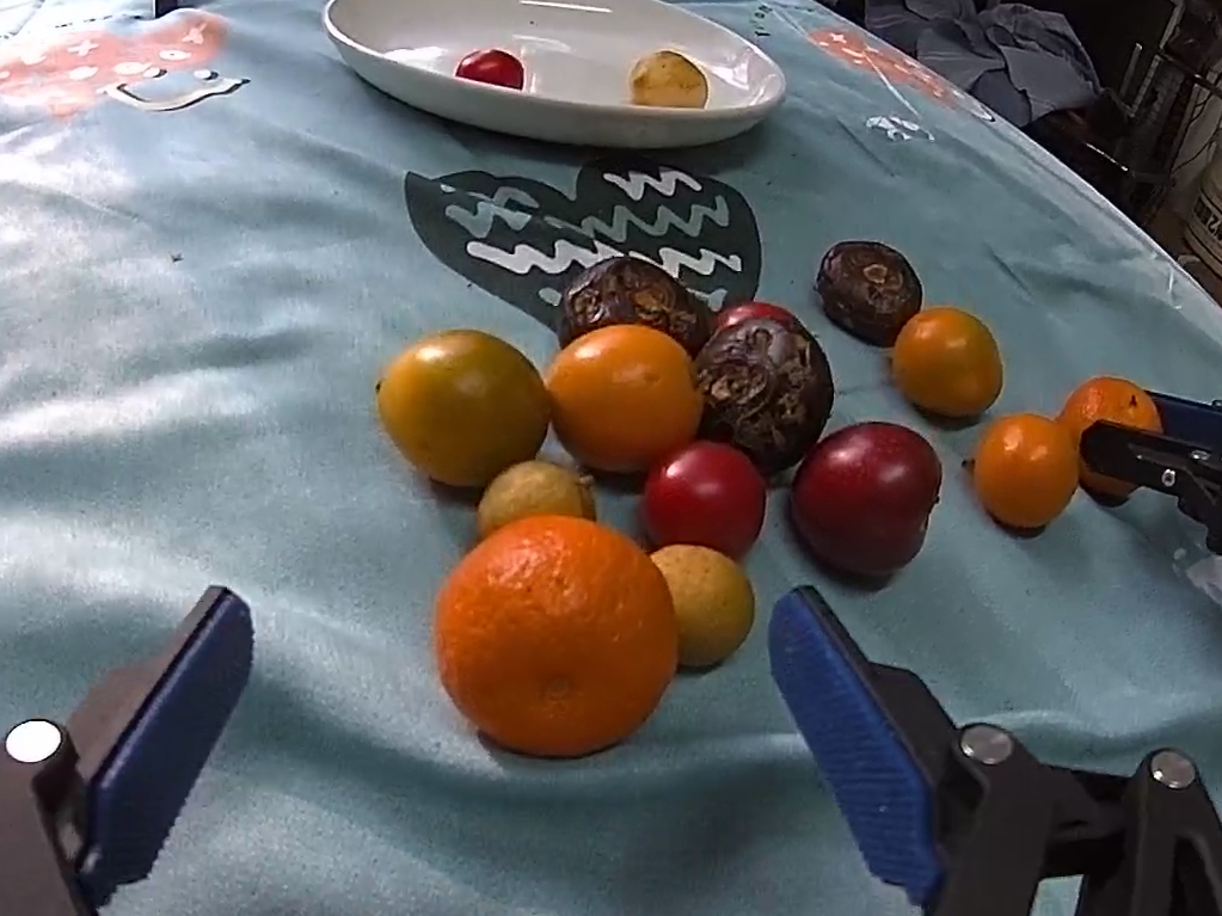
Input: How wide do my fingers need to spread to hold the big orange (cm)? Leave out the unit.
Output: 4
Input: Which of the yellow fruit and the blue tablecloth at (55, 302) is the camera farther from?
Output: yellow fruit
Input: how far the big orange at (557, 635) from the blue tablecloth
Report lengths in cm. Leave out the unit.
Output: 20
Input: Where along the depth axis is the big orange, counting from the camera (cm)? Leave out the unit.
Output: 12
